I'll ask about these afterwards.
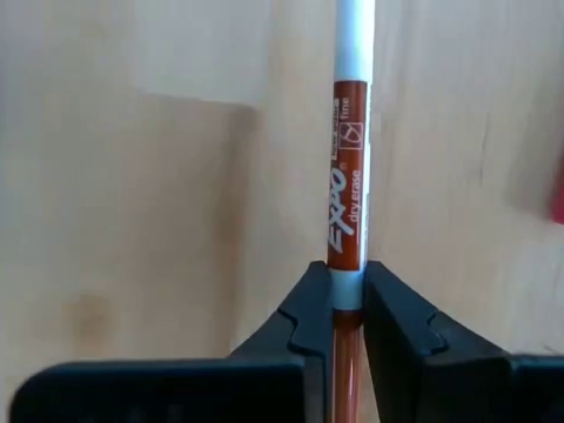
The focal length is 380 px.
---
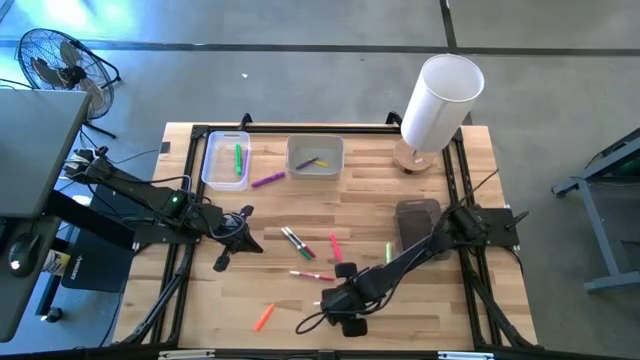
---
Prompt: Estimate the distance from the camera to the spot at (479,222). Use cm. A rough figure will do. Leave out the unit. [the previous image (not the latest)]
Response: 12

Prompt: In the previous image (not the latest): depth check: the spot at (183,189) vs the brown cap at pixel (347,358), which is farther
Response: spot at (183,189)

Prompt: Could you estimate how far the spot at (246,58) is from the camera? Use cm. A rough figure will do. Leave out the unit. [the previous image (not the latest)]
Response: 12

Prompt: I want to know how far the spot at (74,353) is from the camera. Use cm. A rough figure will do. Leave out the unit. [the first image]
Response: 14

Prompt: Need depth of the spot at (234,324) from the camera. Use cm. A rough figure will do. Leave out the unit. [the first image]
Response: 13

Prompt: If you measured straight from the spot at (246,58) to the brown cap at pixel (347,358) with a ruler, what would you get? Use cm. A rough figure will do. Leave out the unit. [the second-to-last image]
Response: 10

